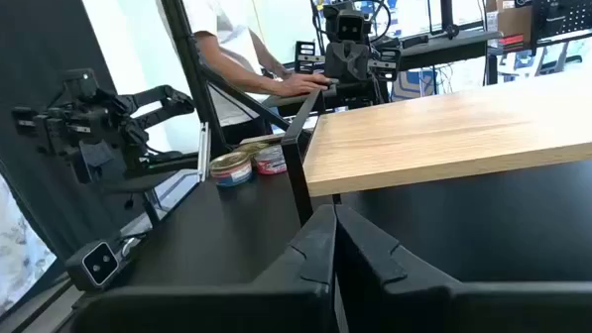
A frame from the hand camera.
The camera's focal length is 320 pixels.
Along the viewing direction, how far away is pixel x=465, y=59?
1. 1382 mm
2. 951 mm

2. 951 mm

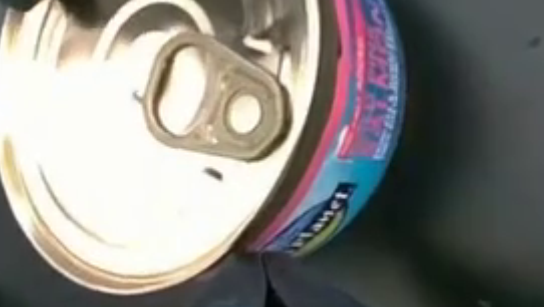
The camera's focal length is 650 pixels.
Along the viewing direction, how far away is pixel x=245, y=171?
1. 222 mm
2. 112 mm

2. 112 mm

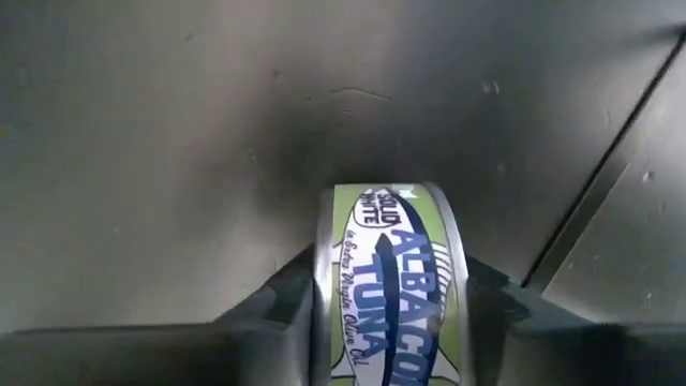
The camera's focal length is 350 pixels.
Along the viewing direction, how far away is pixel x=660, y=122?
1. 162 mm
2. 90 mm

1. 162 mm

